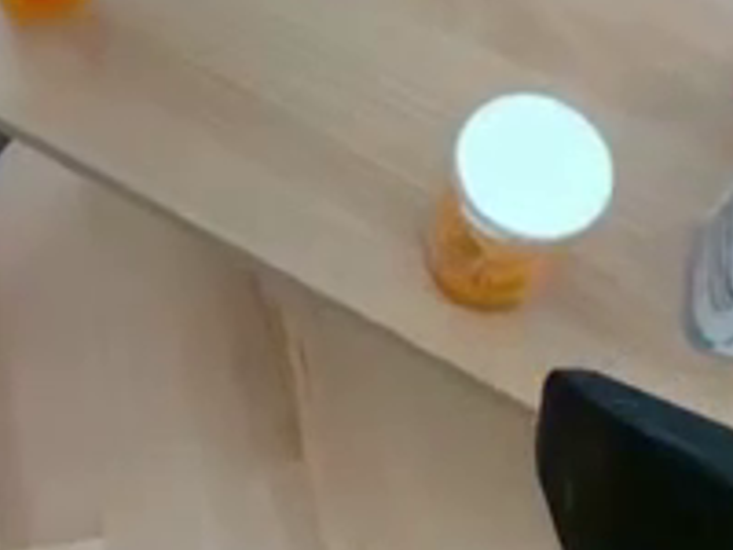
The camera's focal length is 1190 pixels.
the spot at (x=687, y=262) distance to camera (inches) = 17
the spot at (x=426, y=485) range from camera (inches) = 21
the spot at (x=712, y=353) range from camera (inches) = 16
the spot at (x=291, y=240) depth estimate (inches) = 16
the spot at (x=331, y=240) depth (from camera) (inches) = 16
the spot at (x=628, y=485) observed depth (inches) = 4
point-to-point distance the spot at (x=331, y=240)–the spot at (x=712, y=353) (inches) = 5
